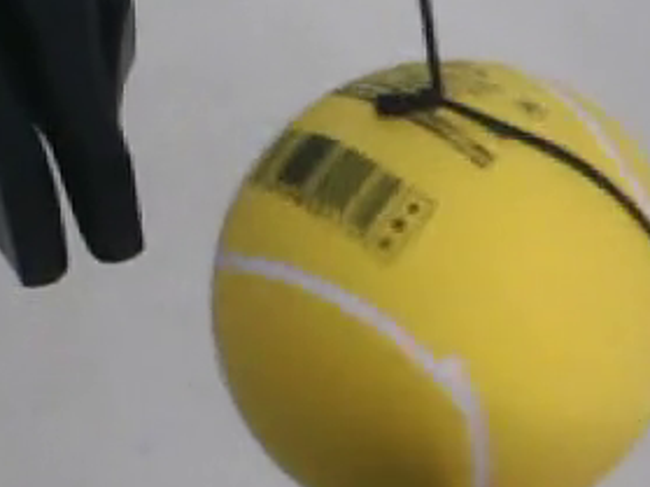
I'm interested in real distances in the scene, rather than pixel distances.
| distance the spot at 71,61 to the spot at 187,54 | 16.5 in |
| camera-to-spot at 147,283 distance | 16.6 in |
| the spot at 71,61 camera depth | 6.3 in |
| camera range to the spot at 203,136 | 19.8 in |
